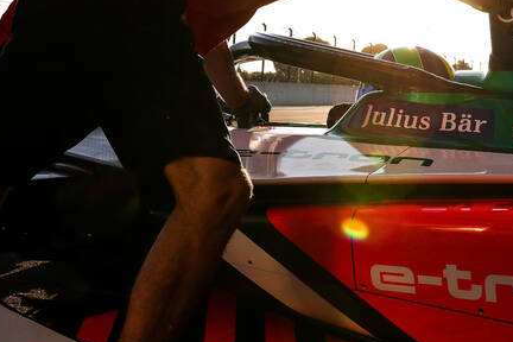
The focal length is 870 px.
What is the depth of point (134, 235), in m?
1.826
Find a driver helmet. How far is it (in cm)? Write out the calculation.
Location: (412, 59)
Edges: (358, 88), (445, 58)
Span in the image = √((445 − 358)² + (88 − 58)²) = 92 px
Actual span ≈ 24.4 cm
Depth = focal length × actual span ÷ span in the image = 870 × 24.4 ÷ 92 = 230.7 cm
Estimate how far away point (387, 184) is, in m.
1.582
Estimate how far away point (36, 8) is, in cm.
136.9
